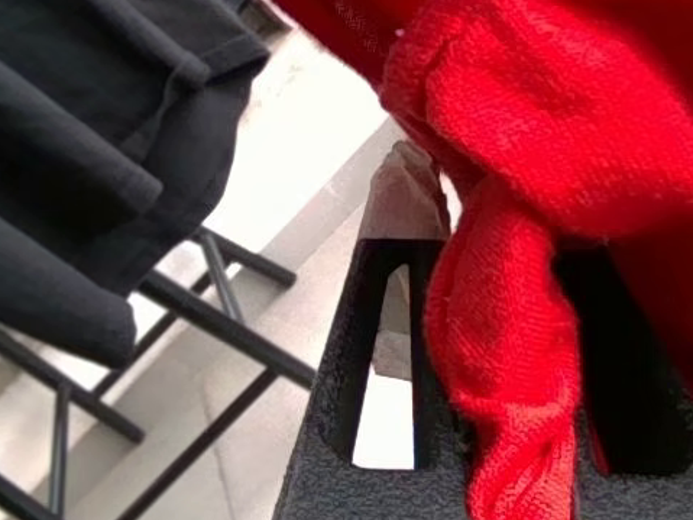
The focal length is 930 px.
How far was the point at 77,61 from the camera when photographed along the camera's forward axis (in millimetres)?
645

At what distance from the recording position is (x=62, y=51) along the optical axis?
0.64 m

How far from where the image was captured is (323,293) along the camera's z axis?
5.146 feet

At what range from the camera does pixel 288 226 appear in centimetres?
163.4

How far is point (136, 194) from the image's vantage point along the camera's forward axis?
2.019ft

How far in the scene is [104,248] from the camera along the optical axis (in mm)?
642

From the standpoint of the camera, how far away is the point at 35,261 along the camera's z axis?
567 millimetres

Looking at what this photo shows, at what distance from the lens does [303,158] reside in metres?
1.61

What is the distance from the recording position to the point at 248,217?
5.320 ft
